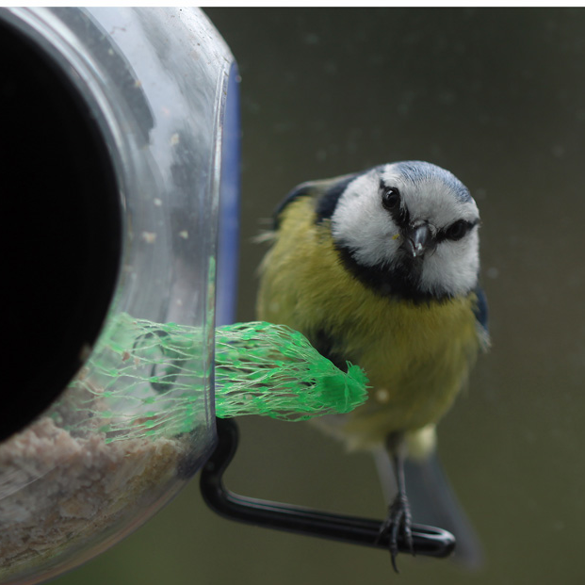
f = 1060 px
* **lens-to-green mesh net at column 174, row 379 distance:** 0.174 m
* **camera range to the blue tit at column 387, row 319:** 0.200 m
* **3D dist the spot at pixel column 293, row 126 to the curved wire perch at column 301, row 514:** 0.103 m
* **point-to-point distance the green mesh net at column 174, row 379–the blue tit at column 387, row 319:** 0.046 m
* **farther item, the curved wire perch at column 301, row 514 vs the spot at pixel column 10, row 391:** The curved wire perch at column 301, row 514
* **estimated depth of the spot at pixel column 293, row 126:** 0.262 m
